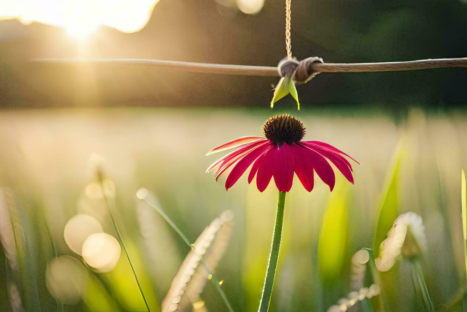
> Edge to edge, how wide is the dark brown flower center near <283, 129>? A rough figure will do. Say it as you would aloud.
one inch
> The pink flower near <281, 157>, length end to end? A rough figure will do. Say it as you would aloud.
three inches
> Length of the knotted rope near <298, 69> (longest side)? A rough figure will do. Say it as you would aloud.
one inch
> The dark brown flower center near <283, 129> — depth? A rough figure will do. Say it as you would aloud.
thirteen inches
